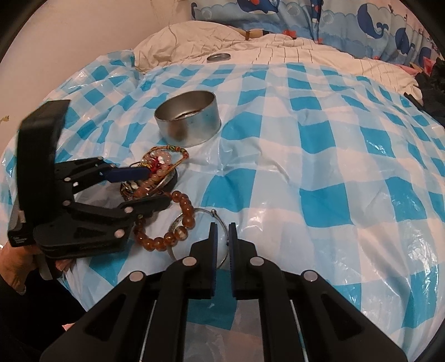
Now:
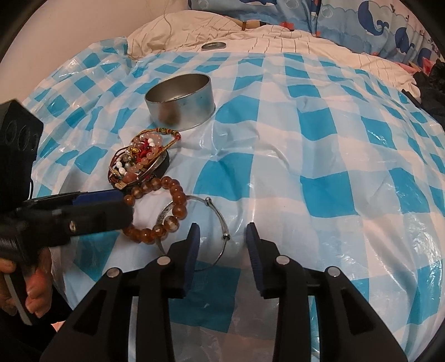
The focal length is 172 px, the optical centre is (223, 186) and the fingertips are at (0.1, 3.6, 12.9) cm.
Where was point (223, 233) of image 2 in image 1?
[226, 240]
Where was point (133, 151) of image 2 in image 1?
[144, 167]
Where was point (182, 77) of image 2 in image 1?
[189, 94]
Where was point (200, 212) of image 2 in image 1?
[207, 222]
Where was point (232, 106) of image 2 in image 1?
[237, 123]
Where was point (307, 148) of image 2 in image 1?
[307, 162]
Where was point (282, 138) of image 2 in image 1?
[284, 152]
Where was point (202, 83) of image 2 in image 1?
[208, 101]
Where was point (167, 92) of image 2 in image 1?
[175, 109]
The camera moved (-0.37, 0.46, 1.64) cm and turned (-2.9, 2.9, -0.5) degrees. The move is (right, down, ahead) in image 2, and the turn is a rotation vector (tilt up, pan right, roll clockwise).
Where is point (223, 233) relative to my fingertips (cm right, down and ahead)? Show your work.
Match in image 1: (226, 240)
Lens distortion: small
Without the rotation = (226, 240) rotated by (2.9, -2.9, 0.5) degrees = (217, 231)
Parallax in x = 217 - 223 = -6 px, too small to triangulate
Estimated depth ~ 12.6 cm
Right of the camera = (x - centre x) * depth / focal length = (223 - 223) * 12.6 / 172 = 0.0 cm
Down from the camera = (y - centre y) * depth / focal length = (233 - 186) * 12.6 / 172 = 3.4 cm
From the fingertips = (right, down, depth) - fingertips = (0.0, 3.4, 12.6) - (0.1, 3.6, 12.9) = (-0.1, -0.2, -0.3) cm
Is that point where the fingertips would close? yes
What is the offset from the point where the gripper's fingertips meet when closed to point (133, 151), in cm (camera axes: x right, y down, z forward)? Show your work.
Match in image 1: (144, 167)
Lens distortion: too large to triangulate
Estimated depth ~ 18.7 cm
Right of the camera ~ -11.2 cm
Down from the camera ~ -4.3 cm
From the fingertips = (right, down, depth) - fingertips = (-11.2, -4.3, 18.7) - (0.1, 3.6, 12.9) = (-11.3, -7.9, 5.8) cm
Is that point where the fingertips would close? no
